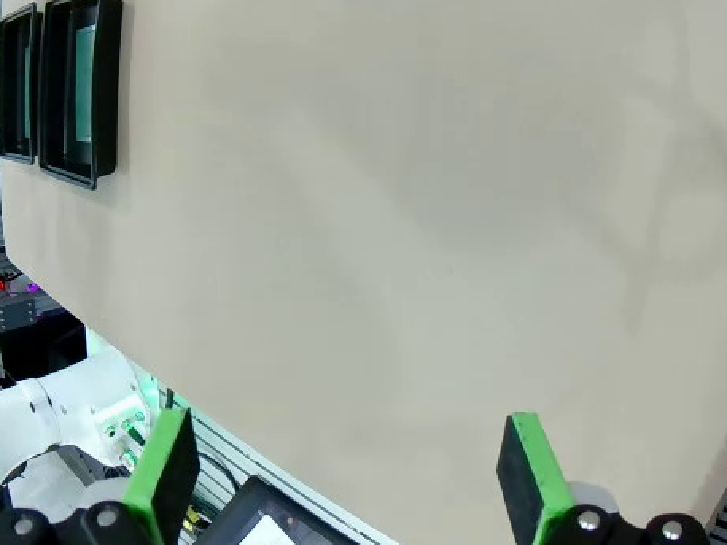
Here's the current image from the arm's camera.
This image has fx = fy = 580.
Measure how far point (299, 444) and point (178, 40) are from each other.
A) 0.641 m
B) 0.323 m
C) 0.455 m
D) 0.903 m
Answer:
B) 0.323 m
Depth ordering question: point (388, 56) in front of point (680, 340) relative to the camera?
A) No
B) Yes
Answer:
A) No
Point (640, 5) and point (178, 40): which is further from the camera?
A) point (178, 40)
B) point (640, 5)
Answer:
A) point (178, 40)
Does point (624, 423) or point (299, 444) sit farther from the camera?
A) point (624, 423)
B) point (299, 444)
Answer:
B) point (299, 444)
